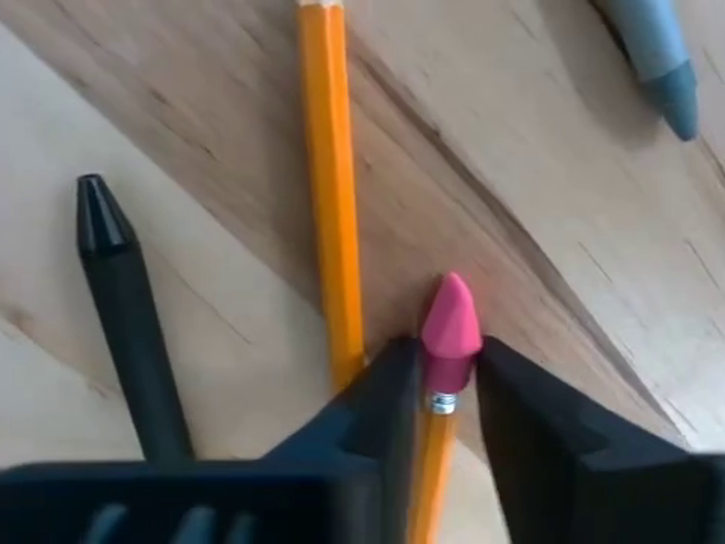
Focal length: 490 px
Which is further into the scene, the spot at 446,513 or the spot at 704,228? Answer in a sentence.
That's the spot at 446,513.
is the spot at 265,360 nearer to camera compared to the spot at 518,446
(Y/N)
N
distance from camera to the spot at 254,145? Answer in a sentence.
It's roughly 80 millimeters from the lens.
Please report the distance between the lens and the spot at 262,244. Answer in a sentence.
Its depth is about 89 millimeters.
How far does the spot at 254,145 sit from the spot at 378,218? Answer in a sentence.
My estimate is 24 millimeters.
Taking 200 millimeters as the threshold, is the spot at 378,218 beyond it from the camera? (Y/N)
N
